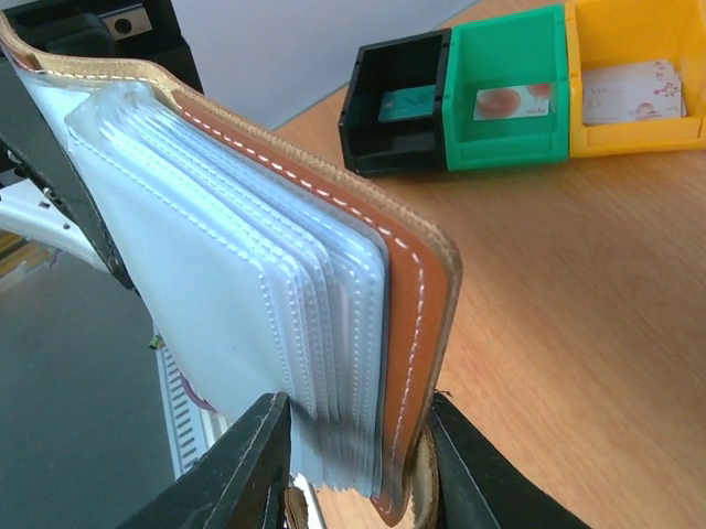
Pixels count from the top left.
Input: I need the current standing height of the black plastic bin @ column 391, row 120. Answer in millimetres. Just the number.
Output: 78
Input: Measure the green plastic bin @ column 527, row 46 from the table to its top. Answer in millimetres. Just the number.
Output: 79
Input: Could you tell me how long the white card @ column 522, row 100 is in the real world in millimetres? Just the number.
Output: 84
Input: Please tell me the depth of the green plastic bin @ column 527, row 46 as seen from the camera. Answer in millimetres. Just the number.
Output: 504
